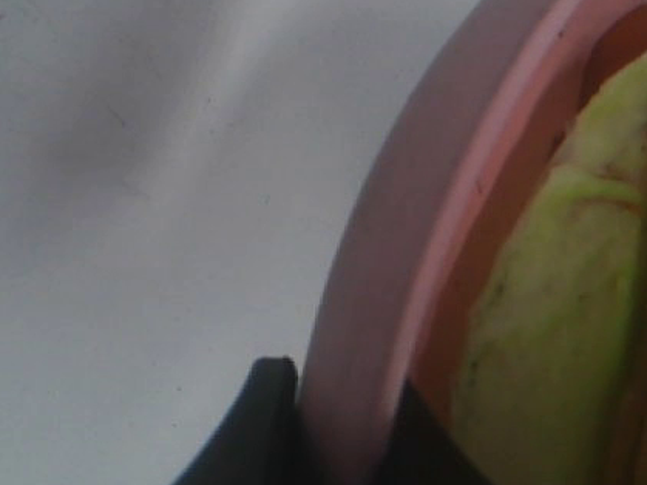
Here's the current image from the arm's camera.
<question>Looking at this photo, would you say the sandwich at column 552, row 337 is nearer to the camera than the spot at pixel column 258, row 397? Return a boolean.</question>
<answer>False</answer>
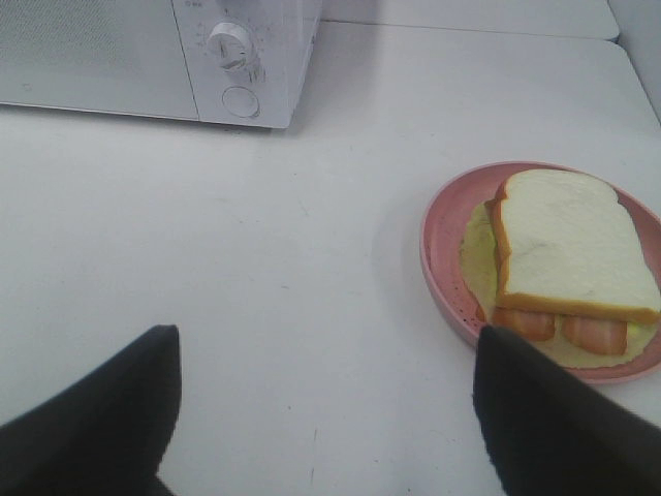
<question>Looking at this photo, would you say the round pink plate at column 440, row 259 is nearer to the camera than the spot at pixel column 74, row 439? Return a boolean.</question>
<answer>False</answer>
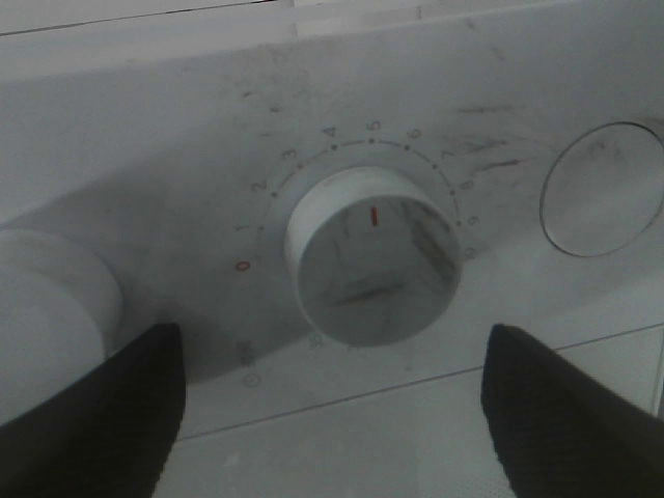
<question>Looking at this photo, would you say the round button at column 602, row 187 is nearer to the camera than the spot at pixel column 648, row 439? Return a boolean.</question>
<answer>False</answer>
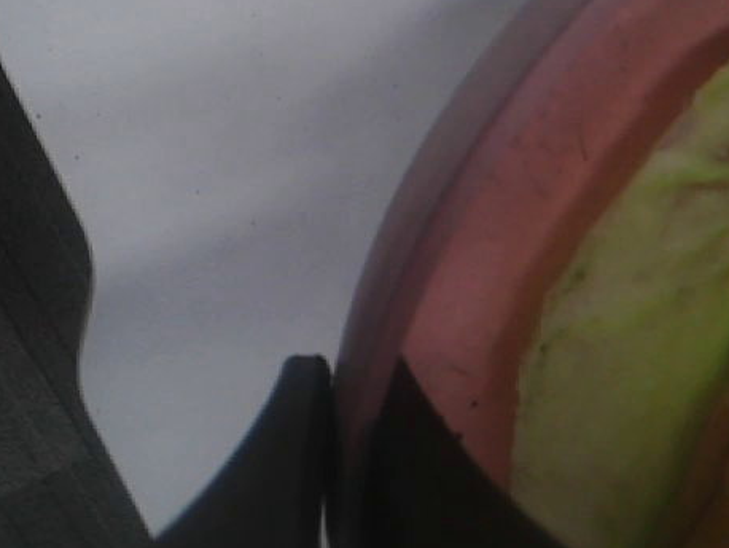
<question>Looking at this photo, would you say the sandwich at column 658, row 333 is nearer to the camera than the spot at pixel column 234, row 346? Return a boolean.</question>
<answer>True</answer>
